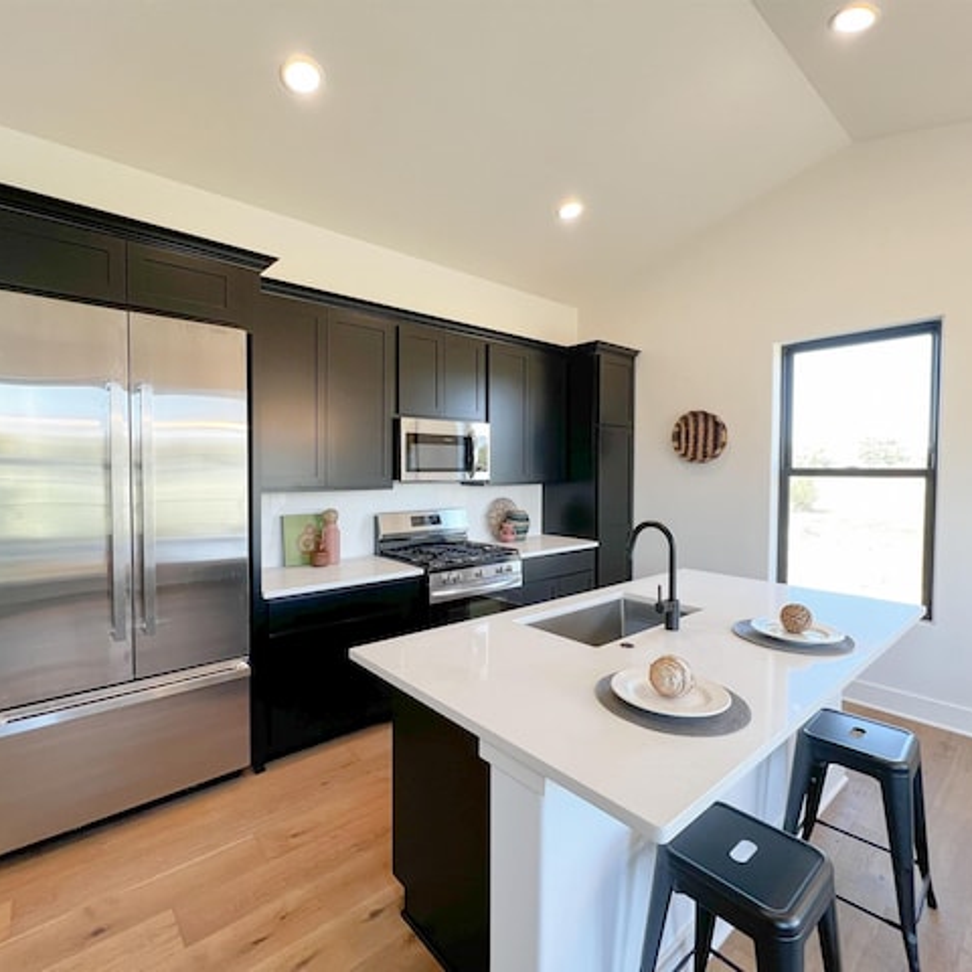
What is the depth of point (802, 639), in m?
1.70
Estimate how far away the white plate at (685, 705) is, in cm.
123.0
